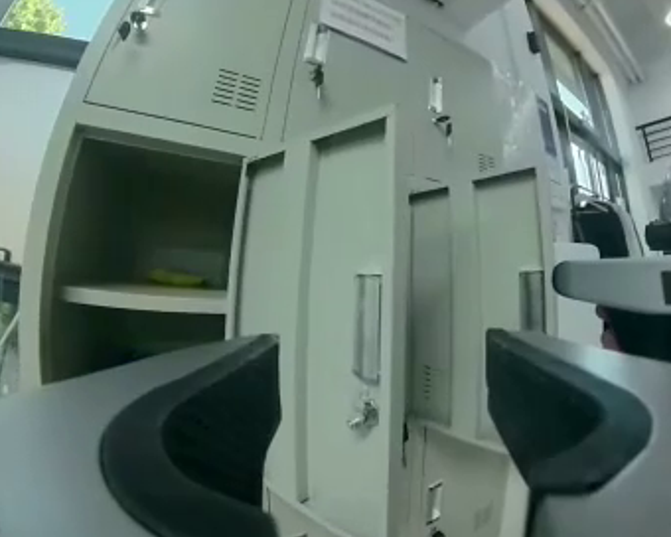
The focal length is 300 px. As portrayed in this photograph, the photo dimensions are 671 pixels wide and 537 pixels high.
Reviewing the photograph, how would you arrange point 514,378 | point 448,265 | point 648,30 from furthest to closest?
point 648,30, point 448,265, point 514,378

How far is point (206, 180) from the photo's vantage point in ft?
1.925

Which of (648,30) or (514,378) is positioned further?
(648,30)

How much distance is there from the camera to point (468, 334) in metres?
0.426

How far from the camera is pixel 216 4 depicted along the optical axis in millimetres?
368

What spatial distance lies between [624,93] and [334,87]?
7.131 m

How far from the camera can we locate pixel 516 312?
37.0cm

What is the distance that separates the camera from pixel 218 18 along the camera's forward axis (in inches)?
14.68

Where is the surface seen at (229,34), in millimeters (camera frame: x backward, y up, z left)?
(-384, 362, 188)

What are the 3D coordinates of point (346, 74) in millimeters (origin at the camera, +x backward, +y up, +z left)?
(-473, 354, -10)

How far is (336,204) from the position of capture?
0.289m

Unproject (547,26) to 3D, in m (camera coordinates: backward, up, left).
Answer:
(-2.719, 3.454, -3.051)

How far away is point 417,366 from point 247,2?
708 millimetres

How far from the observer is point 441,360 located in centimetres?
47.5

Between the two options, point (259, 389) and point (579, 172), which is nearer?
point (259, 389)

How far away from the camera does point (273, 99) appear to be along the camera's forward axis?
0.422 m

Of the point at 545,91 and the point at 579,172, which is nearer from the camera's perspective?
the point at 545,91

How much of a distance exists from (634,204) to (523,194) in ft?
18.779

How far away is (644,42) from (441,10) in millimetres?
5673

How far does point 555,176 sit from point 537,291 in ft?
6.356

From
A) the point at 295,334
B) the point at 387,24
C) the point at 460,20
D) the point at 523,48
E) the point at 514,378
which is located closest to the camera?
the point at 514,378

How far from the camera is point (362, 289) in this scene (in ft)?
0.847

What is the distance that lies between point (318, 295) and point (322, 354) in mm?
57
